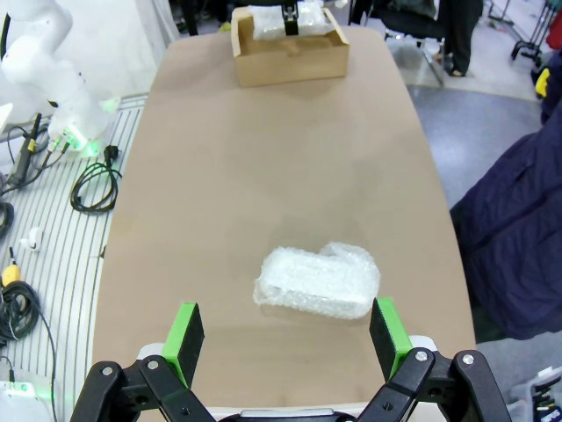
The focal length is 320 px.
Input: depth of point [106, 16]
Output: Approximately 1362 millimeters
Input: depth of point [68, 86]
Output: Approximately 640 millimeters
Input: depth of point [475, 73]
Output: Approximately 2057 millimeters
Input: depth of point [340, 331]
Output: Approximately 424 millimeters
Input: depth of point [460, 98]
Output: Approximately 1903 millimeters
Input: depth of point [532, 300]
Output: Approximately 448 millimeters
